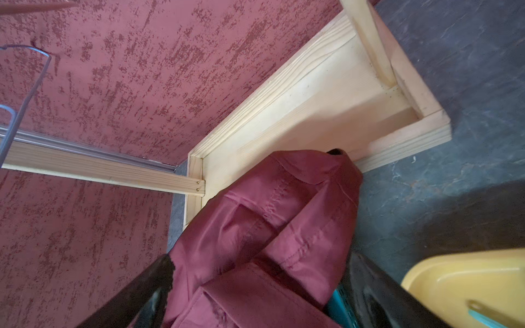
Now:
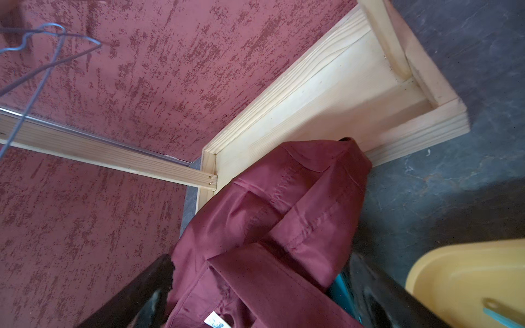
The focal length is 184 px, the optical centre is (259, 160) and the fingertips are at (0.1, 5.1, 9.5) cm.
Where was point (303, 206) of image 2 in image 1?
[298, 223]
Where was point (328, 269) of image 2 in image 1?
[325, 286]
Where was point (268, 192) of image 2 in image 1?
[261, 205]
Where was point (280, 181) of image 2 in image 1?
[273, 194]
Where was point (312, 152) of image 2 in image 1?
[303, 163]
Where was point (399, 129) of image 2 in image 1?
[387, 138]
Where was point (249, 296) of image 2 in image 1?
[247, 323]
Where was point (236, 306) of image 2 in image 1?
out of view
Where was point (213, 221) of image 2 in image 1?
[204, 237]
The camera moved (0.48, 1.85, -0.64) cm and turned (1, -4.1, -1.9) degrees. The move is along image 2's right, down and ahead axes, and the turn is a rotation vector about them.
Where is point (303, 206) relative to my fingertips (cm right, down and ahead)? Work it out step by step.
Same point in image 1: (298, 223)
Lens distortion: small
With the camera's turn undone = (298, 223) rotated by (-1, 4.1, 1.9) degrees = (310, 229)
Parallax in y = 229 - 206 = 23 px
Pixels from centre = 229 - 160 = 69 px
Depth = (focal length * move down - pixels from centre * move ahead) / parallax = (184 * 1.85 - 69 * (-0.64)) / 23 = (340.4 - (-44.16)) / 23 = 384.56 / 23 = 16.7 cm
Right of the camera: about 4.0 cm
Down from the camera: about 3.9 cm
From the fingertips = (right, down, depth) - fingertips = (4.0, 3.9, 16.7) - (0.1, 5.1, 9.5) = (3.9, -1.2, 7.2) cm
Between the fingers? no
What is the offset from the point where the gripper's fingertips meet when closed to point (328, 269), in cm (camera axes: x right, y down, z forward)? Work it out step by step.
Same point in image 1: (325, 286)
Lens distortion: small
With the camera's turn undone = (325, 286) rotated by (-1, 4.1, 1.9) degrees = (337, 297)
Parallax in y = 297 - 269 = 28 px
Pixels from centre = 297 - 160 = 137 px
Depth = (focal length * move down - pixels from centre * move ahead) / parallax = (184 * 1.85 - 137 * (-0.64)) / 28 = (340.4 - (-87.68)) / 28 = 428.08 / 28 = 15.3 cm
Right of the camera: about 5.7 cm
Down from the camera: about 8.4 cm
From the fingertips = (right, down, depth) - fingertips = (5.7, 8.4, 15.3) - (0.1, 5.1, 9.5) = (5.6, 3.3, 5.8) cm
Between the fingers? no
